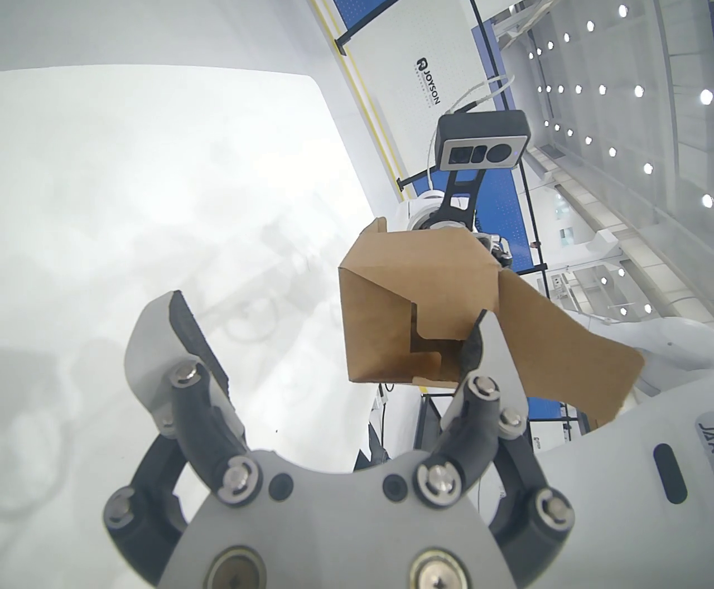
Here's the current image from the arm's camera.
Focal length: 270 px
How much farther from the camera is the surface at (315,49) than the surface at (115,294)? Roughly 179 centimetres.
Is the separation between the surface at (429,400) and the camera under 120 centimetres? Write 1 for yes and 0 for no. 0
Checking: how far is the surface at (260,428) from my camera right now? Roughly 30 centimetres.
